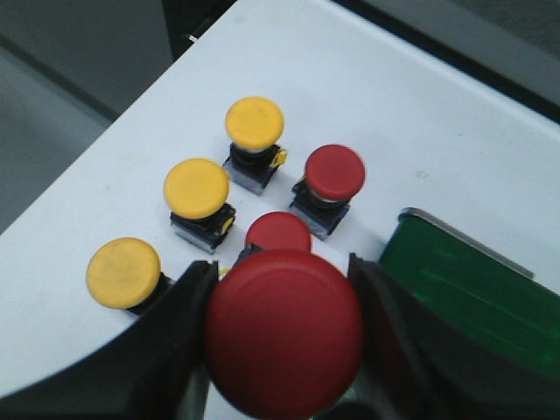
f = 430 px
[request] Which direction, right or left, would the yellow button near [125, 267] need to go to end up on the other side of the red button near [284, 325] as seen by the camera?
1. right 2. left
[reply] 1. right
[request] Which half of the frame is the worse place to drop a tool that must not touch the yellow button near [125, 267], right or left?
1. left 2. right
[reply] 1. left
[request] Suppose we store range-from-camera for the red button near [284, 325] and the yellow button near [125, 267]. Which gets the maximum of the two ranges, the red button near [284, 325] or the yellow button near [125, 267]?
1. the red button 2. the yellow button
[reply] 2. the yellow button
